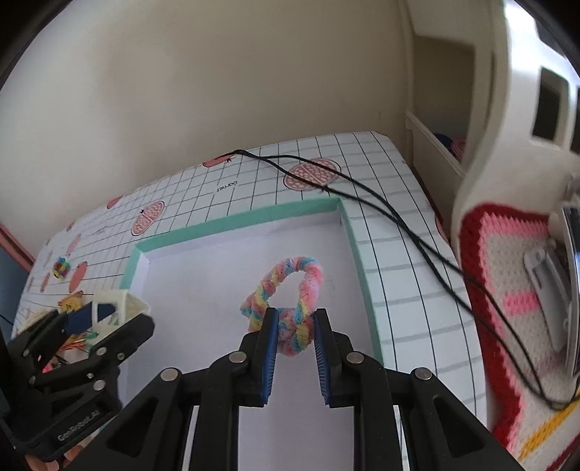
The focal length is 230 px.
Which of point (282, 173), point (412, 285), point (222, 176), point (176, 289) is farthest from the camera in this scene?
point (222, 176)

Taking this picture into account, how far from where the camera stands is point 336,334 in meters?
0.093

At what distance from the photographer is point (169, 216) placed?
288 mm

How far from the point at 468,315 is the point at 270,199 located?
0.228 m

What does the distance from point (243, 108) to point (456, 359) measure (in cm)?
46.4

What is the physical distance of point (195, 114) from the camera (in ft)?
1.215

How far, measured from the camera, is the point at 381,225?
19.7cm

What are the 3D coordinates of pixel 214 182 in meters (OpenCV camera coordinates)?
(-0.109, -0.079, 0.311)

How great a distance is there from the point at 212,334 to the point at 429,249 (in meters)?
0.195

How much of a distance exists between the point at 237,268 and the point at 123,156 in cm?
48.2

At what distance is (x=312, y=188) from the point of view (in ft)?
0.824

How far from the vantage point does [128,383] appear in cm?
14.1

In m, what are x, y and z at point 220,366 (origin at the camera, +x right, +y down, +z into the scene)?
(-0.026, 0.047, 0.069)

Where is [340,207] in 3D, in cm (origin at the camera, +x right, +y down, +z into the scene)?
(4.3, -2.4, 19.1)

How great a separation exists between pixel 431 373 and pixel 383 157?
0.267 metres

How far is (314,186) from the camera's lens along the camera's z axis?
0.251 metres

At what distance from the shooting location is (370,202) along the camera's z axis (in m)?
0.218

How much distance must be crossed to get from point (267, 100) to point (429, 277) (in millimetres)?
380

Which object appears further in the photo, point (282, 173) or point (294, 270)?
point (282, 173)

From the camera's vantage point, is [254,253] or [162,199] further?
[162,199]

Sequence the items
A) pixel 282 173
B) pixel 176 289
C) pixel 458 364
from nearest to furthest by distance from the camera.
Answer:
1. pixel 458 364
2. pixel 176 289
3. pixel 282 173

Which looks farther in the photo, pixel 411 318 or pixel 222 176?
pixel 222 176

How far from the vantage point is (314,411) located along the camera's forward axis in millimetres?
111
